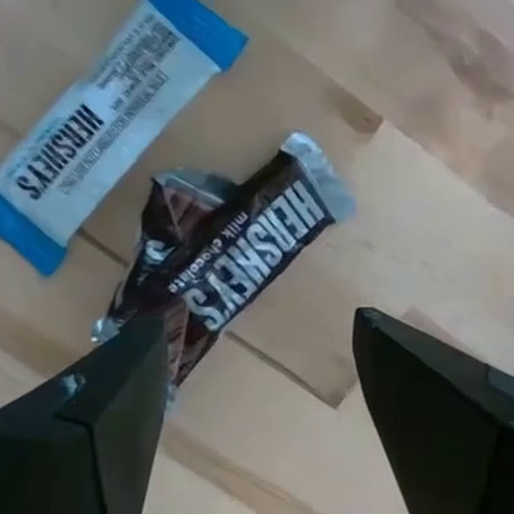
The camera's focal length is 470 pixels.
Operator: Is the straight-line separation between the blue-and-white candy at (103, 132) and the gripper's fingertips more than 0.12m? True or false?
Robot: false
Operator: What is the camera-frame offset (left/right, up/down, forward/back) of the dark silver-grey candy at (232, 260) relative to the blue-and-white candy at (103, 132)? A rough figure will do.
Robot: right: 0.04m, down: 0.04m and back: 0.00m
